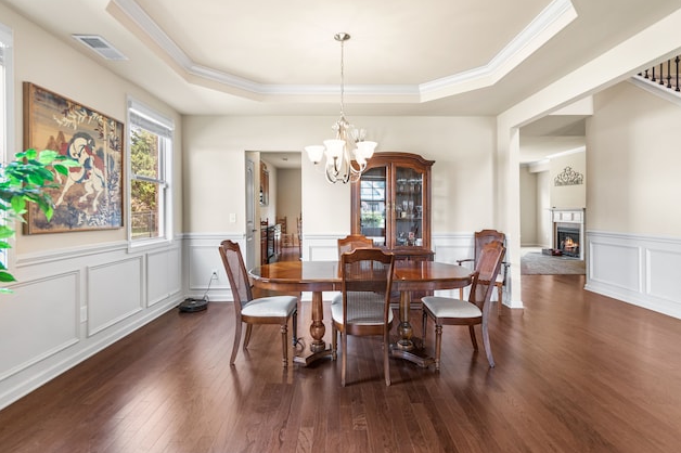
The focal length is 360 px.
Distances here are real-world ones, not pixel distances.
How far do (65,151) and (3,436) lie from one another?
1911mm

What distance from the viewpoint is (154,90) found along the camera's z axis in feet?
12.8

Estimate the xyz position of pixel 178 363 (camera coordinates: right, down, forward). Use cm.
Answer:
(-131, 111, 290)

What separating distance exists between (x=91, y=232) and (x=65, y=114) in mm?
967

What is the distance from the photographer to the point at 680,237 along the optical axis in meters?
4.20

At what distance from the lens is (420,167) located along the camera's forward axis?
4538mm

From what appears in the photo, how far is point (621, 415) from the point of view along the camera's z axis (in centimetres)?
213

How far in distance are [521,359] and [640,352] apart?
110cm

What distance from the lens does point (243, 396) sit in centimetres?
238

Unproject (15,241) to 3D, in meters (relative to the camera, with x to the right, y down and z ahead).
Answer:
(-2.12, 0.10, 2.35)

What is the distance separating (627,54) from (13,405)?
4.99 meters

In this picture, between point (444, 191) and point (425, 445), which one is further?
point (444, 191)

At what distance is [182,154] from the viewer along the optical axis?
4.86m

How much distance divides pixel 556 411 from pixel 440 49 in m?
3.00

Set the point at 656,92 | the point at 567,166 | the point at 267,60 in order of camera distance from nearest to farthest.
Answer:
the point at 267,60, the point at 656,92, the point at 567,166

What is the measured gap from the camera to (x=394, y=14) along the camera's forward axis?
2.72m

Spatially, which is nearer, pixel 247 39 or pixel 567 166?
pixel 247 39

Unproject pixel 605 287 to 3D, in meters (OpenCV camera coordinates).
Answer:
(3.89, 0.90, 5.29)

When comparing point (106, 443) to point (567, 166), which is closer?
point (106, 443)

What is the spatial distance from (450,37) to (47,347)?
398cm

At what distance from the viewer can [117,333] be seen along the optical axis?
341 cm

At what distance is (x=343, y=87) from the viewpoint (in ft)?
13.5

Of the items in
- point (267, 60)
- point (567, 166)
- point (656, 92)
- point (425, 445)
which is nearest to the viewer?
point (425, 445)
